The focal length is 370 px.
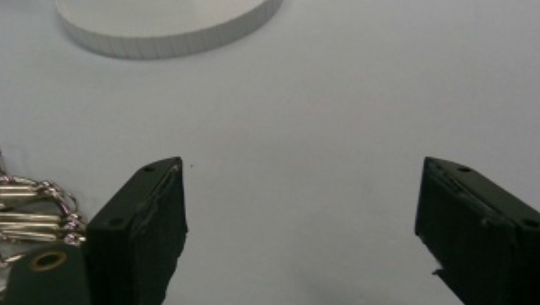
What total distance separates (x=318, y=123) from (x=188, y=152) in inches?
2.68

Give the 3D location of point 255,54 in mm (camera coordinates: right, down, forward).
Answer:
(-9, -62, 232)

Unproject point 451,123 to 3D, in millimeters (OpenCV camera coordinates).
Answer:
(94, -15, 190)

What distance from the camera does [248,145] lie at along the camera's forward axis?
18.4 centimetres

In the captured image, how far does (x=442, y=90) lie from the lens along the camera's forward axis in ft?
0.68

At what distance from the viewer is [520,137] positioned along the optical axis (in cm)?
18.3

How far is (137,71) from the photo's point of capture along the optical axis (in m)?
0.23

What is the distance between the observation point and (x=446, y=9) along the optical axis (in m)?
0.26

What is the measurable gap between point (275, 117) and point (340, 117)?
0.112 feet

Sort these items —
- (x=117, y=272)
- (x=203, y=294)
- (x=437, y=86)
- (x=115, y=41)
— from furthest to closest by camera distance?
(x=115, y=41) → (x=437, y=86) → (x=203, y=294) → (x=117, y=272)

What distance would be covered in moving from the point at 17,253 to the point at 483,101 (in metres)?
0.23

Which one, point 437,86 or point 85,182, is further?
point 437,86

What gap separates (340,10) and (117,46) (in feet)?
0.50

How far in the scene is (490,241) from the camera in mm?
69

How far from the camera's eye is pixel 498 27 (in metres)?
0.24

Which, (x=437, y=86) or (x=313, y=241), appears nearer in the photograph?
(x=313, y=241)

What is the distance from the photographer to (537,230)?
6.3 centimetres

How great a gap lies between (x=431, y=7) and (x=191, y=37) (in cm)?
17.0

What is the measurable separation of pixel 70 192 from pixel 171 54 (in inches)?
4.25

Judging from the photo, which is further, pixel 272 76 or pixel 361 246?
pixel 272 76

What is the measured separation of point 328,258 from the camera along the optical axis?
145 mm

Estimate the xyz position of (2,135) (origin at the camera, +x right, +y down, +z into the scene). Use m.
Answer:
(-0.143, -0.009, 0.194)

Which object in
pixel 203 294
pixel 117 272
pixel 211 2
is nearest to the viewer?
pixel 117 272
